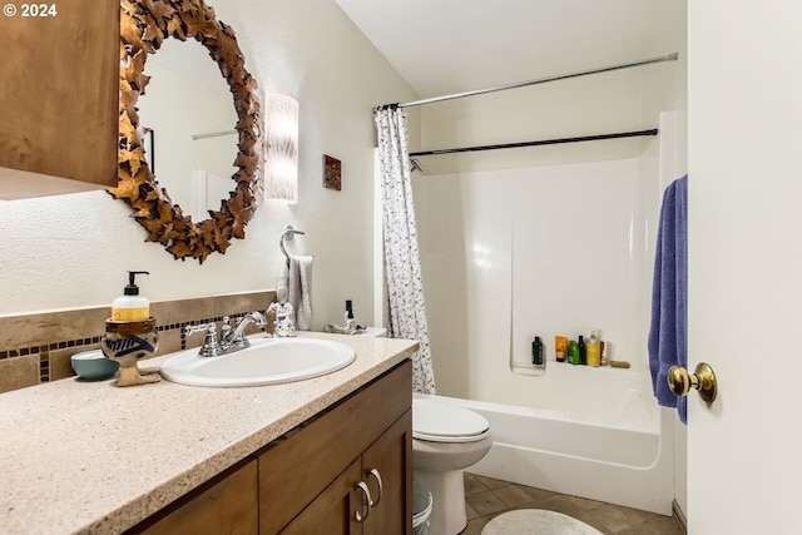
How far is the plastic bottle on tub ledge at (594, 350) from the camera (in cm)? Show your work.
Opposite edges: (593, 330), (594, 366)
Real size ≈ 24.1 cm
Size in pixels = √((594 - 593)² + (366 - 330)²) = 36 px
Focal length ≈ 400 px
Depth = focal length × real size / size in pixels = 400 × 24.1 / 36 = 267.8 cm
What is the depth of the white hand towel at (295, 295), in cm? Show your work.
Opposite edges: (296, 255), (296, 329)
Real size ≈ 29.4 cm
Size in pixels = 329 - 255 = 74 px
Depth = focal length × real size / size in pixels = 400 × 29.4 / 74 = 158.9 cm
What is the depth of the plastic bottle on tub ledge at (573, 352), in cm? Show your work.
Opposite edges: (573, 340), (574, 364)
Real size ≈ 16.7 cm
Size in pixels = √((574 - 573)² + (364 - 340)²) = 24 px
Depth = focal length × real size / size in pixels = 400 × 16.7 / 24 = 278.3 cm
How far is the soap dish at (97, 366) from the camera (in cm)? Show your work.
Opposite edges: (71, 364), (118, 364)
Real size ≈ 10.4 cm
Size in pixels = 118 - 71 = 47 px
Depth = focal length × real size / size in pixels = 400 × 10.4 / 47 = 88.5 cm
